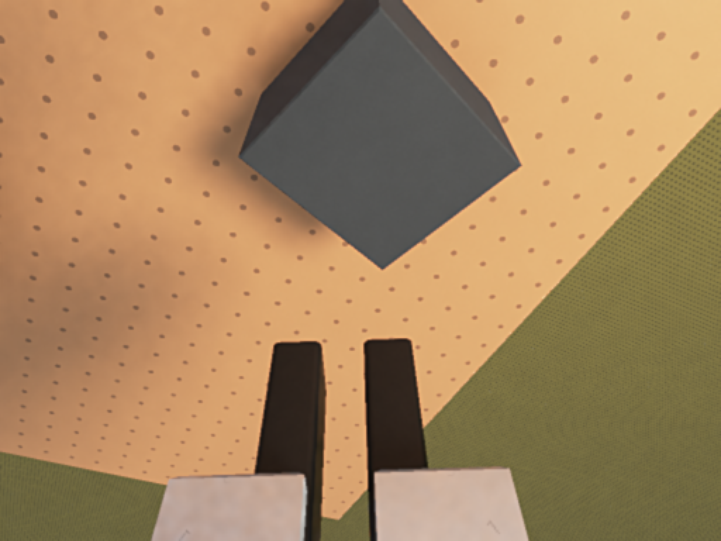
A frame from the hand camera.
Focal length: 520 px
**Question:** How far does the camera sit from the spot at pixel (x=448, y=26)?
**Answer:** 18.0 centimeters

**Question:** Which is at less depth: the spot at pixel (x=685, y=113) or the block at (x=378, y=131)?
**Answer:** The block at (x=378, y=131)

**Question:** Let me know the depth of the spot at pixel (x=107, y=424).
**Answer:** 33.1 centimeters

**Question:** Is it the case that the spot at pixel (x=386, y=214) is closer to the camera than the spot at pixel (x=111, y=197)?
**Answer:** Yes

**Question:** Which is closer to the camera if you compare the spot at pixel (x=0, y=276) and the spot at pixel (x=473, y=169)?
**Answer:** The spot at pixel (x=473, y=169)

